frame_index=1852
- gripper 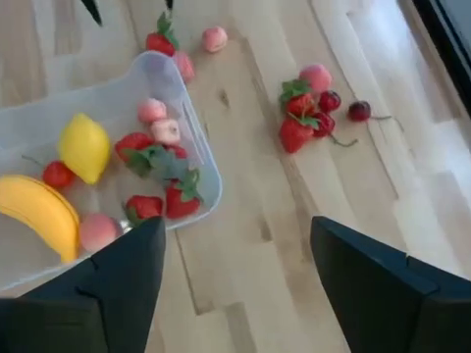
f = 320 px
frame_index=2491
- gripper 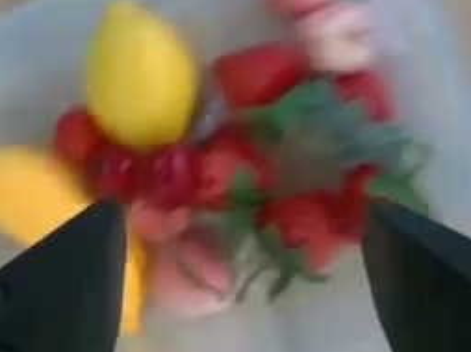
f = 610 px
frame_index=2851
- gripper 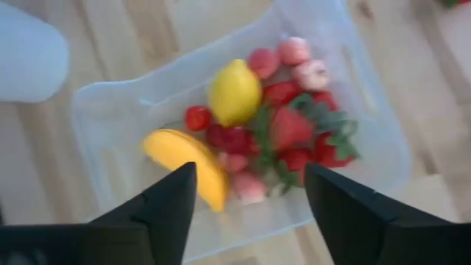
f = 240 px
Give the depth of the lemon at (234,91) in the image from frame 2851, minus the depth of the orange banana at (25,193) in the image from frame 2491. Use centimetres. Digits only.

-3.9

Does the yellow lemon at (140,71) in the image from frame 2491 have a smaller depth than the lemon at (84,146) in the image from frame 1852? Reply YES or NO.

YES

